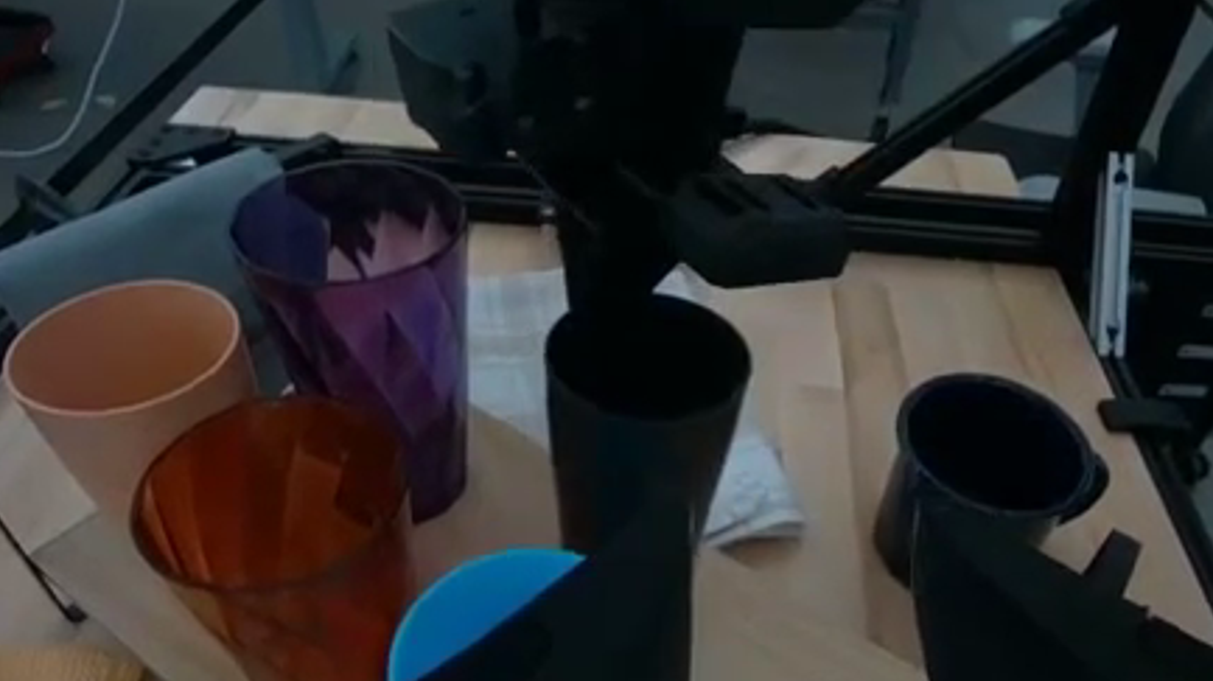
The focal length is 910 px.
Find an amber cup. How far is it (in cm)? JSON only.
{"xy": [273, 489], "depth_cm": 36.1}
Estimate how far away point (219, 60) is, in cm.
278.2
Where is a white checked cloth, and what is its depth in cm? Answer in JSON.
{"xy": [516, 304], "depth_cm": 61.4}
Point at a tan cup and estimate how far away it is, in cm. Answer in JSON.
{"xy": [124, 362], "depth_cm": 36.3}
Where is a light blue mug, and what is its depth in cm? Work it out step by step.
Position in the image: (497, 581)
Edge pixels: (389, 656), (547, 550)
Apparent size = sqrt((547 - 389)^2 + (656 - 550)^2) = 190 px
Physical size: about 6.4 cm
Depth = focal length * physical size / apparent size = 910 * 6.4 / 190 = 30.7 cm
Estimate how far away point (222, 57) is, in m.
2.800
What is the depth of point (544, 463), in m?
0.487
